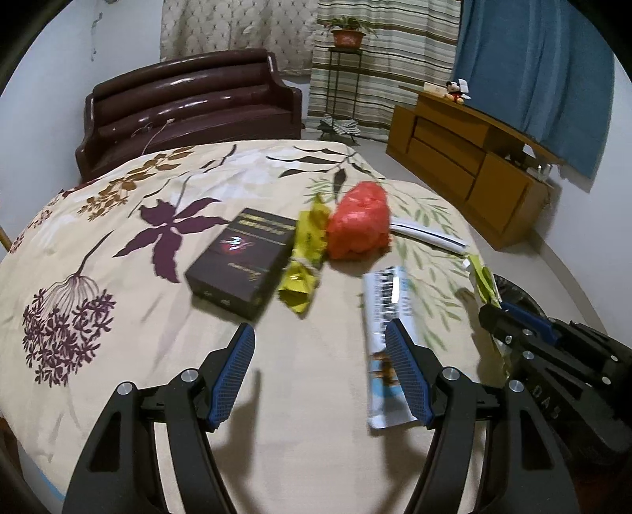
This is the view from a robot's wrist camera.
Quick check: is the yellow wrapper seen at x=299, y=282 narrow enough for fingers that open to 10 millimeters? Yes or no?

no

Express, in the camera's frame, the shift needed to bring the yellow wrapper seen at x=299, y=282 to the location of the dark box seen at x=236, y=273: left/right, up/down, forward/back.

left by 42 millimeters, up by 6 millimeters, back by 12 millimeters

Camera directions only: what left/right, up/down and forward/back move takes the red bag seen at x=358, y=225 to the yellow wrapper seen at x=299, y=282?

left by 43 millimeters, down by 42 millimeters, back by 14 millimeters

